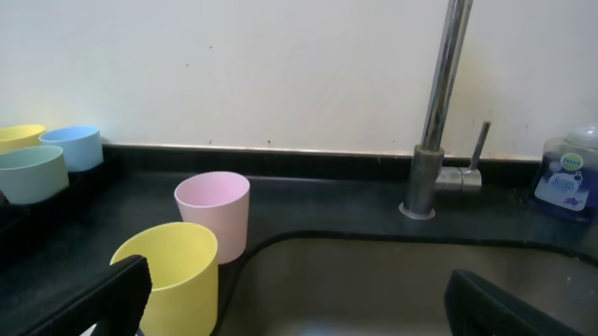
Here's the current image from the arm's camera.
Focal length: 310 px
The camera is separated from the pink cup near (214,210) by 11.6 inches.
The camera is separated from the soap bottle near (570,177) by 16.3 inches.
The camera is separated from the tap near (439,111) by 15.1 inches.
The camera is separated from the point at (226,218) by 12.1 inches.
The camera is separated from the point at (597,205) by 16.1 inches.
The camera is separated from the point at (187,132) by 20.2 inches.
